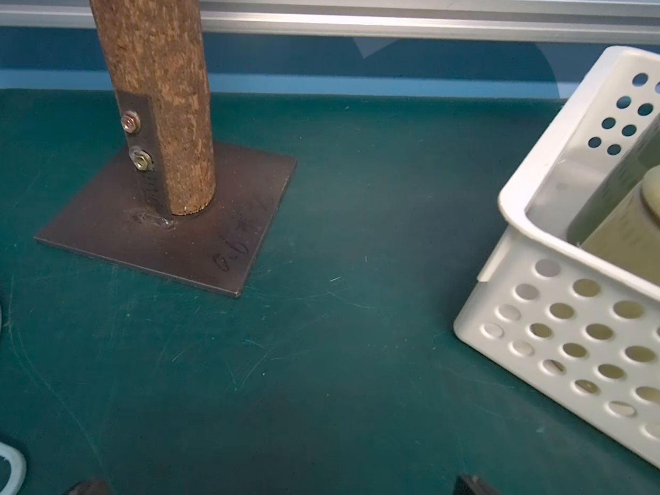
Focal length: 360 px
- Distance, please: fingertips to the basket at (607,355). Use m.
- 0.146 metres
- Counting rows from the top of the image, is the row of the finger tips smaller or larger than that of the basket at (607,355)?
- larger
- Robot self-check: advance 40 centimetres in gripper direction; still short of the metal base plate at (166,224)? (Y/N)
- N
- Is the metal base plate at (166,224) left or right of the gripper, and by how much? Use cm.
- 7.8 centimetres to the left
